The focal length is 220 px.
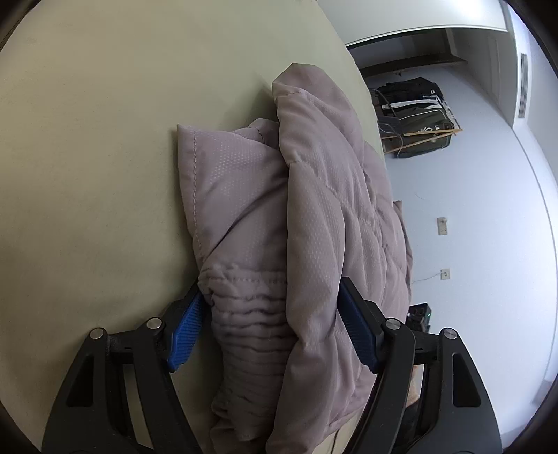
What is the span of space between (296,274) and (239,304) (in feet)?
0.097

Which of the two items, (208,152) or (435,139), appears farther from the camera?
(435,139)

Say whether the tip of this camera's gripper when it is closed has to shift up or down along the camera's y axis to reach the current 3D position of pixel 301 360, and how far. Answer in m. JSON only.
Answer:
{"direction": "down", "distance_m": 0.028}

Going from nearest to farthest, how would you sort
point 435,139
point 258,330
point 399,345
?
point 399,345
point 258,330
point 435,139

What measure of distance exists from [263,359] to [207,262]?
0.055 meters

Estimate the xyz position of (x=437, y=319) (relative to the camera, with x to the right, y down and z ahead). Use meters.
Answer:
(1.334, 0.758, 1.255)

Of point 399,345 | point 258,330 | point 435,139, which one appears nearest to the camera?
point 399,345

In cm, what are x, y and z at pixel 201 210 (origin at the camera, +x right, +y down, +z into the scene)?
(-3.4, -0.7, 9.7)

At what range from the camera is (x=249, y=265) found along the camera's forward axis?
0.323 feet

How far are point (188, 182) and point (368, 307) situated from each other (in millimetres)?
104

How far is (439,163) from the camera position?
5.394ft

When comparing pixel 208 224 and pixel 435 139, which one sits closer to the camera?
pixel 208 224

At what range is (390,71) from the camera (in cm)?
202.9

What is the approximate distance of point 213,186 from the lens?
10.0 centimetres

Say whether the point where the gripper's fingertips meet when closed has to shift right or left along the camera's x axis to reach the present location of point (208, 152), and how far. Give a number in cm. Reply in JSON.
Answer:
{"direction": "left", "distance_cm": 3.2}

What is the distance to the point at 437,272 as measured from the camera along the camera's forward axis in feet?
4.565

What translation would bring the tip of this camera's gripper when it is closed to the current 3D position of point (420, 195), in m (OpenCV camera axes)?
(1.406, -0.329, 1.564)

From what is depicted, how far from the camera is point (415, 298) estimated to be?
1442 mm

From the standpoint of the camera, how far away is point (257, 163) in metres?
0.115

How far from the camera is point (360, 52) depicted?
2.768 m

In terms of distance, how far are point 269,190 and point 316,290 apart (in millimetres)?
57

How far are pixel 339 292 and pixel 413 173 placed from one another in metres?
2.265

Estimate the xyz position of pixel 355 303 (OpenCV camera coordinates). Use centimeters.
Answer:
(3.9, 3.7, 9.2)

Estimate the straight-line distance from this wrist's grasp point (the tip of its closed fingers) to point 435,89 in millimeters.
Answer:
2730

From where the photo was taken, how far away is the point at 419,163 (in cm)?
179.1

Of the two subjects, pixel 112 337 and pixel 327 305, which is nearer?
pixel 112 337

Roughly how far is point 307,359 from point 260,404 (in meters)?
0.040
